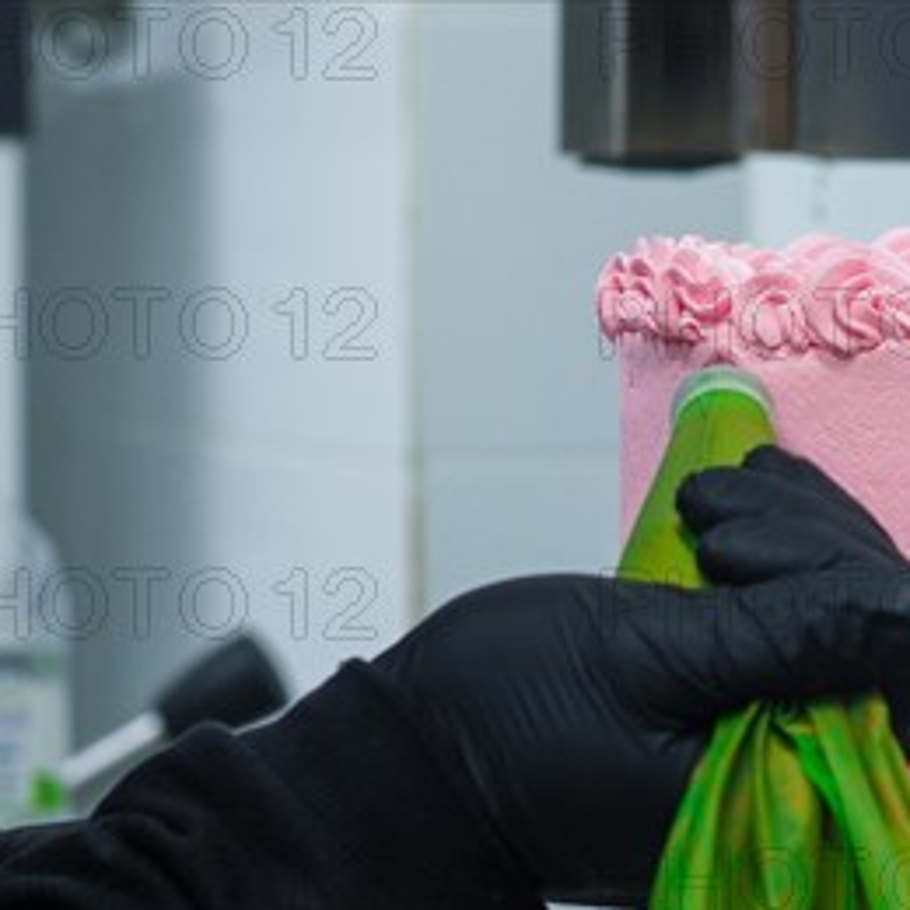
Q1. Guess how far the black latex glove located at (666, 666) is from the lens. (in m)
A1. The camera is 1.232 meters from the black latex glove located at (666, 666).

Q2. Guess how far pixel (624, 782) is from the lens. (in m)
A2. The camera is 1.243 meters from pixel (624, 782).

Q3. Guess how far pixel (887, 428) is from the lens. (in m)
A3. The camera is 1.395 meters from pixel (887, 428).

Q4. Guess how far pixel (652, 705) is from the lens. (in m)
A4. The camera is 1.239 meters from pixel (652, 705).

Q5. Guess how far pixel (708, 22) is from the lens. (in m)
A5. The camera is 1.528 meters from pixel (708, 22).

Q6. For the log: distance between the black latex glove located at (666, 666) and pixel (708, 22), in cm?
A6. They're about 35.1 centimeters apart.

